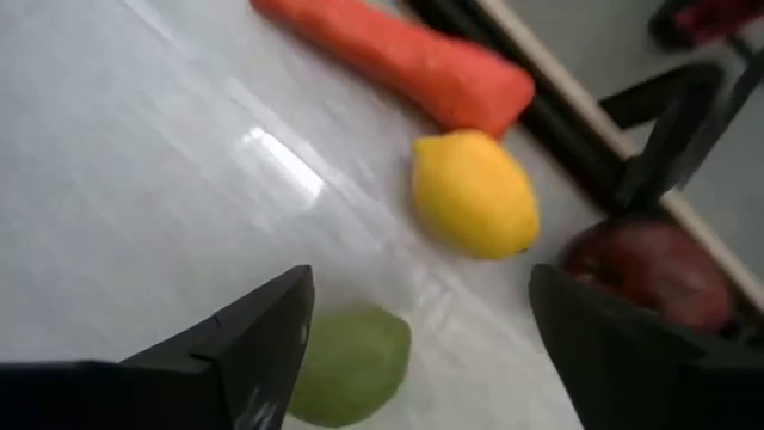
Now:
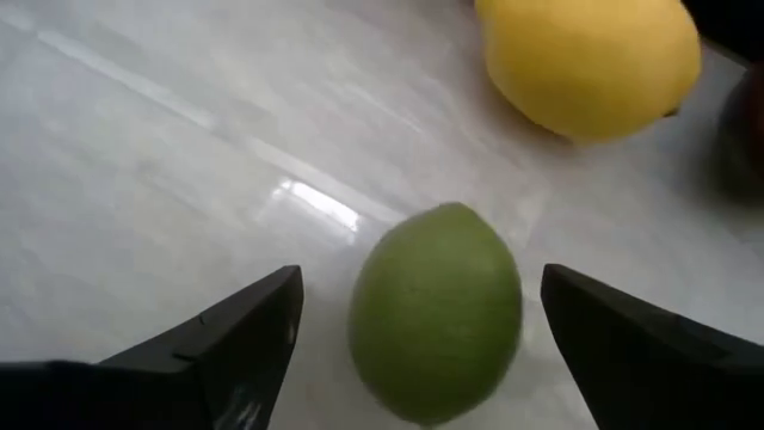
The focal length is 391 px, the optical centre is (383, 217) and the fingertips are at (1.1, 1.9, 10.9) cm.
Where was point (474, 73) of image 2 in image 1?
[405, 180]
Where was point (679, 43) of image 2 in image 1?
[528, 217]
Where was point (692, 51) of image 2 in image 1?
[534, 224]
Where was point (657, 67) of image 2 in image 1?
[512, 229]
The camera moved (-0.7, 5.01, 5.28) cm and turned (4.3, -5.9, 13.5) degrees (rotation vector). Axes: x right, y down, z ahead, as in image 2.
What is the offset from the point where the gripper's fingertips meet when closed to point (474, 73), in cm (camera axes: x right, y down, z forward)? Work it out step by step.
Match in image 1: (405, 180)
Lens distortion: small
Corrected for the turn = (405, 180) rotated by (-4.3, 5.9, -13.5) degrees = (439, 200)
Disparity in y = 200 - 73 = 127 px
Pixels from centre = 200 - 217 = -17 px
Depth = (focal length × move down - pixels from centre × move ahead) / disparity = (391 × 5.01 - (-17) × 5.28) / 127 = (1958.91 - (-89.76)) / 127 = 2048.67 / 127 = 16.1 cm
Right of the camera = (x - centre x) × depth / focal length = (474 - 383) × 16.1 / 391 = 3.7 cm
Down from the camera = (y - centre y) × depth / focal length = (73 - 217) × 16.1 / 391 = -5.9 cm
From the fingertips = (right, down, depth) - fingertips = (3.7, -5.9, 16.1) - (1.1, 1.9, 10.9) = (2.6, -7.8, 5.2) cm
Would closing now pinch that exact spot? no
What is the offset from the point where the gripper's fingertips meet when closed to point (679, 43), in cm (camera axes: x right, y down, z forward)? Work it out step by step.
Match in image 1: (528, 217)
Lens distortion: small
Corrected for the turn = (528, 217) rotated by (-4.3, 5.9, -13.5) degrees = (575, 207)
Disparity in y = 207 - 43 = 164 px
Pixels from centre = 207 - 217 = -10 px
Depth = (focal length × move down - pixels from centre × move ahead) / disparity = (391 × 5.01 - (-10) × 5.28) / 164 = (1958.91 - (-52.8)) / 164 = 2011.71 / 164 = 12.3 cm
Right of the camera = (x - centre x) × depth / focal length = (679 - 383) × 12.3 / 391 = 9.3 cm
Down from the camera = (y - centre y) × depth / focal length = (43 - 217) × 12.3 / 391 = -5.5 cm
From the fingertips = (right, down, depth) - fingertips = (9.3, -5.5, 12.3) - (1.1, 1.9, 10.9) = (8.2, -7.4, 1.4) cm
Would closing now pinch that exact spot? no
